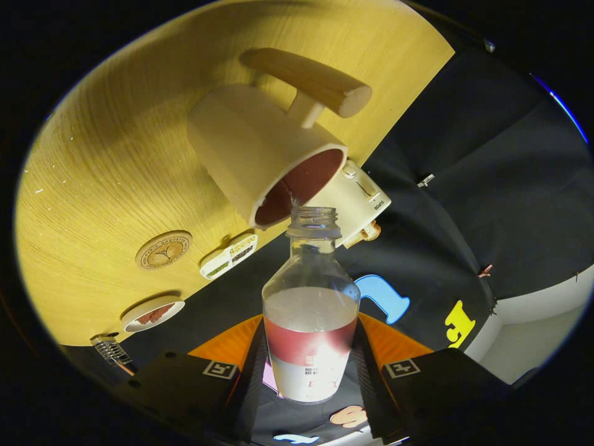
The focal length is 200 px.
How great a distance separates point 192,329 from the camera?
548mm

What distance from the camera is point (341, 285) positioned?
0.334 feet

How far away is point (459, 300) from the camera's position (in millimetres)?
798

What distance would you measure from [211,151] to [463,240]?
1.326 m

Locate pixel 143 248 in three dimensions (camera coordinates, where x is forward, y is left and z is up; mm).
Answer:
(189, 185, -32)

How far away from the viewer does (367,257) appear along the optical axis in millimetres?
803

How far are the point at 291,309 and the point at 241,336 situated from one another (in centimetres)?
4.2

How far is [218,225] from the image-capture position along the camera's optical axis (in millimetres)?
310

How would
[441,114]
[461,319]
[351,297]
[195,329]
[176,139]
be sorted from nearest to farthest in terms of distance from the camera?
[351,297]
[176,139]
[195,329]
[441,114]
[461,319]

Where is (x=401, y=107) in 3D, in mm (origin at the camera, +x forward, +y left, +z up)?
(426, -282, 380)

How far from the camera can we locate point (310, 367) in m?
0.092

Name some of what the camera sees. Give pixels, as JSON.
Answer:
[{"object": "desk", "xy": [98, 186]}]

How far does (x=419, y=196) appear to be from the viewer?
0.960 metres

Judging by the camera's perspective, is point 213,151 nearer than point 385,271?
Yes

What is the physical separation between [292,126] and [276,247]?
2.196 feet

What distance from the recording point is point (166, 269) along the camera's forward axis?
260 mm

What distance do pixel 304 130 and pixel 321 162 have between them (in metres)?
0.049

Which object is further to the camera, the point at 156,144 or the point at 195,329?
the point at 195,329
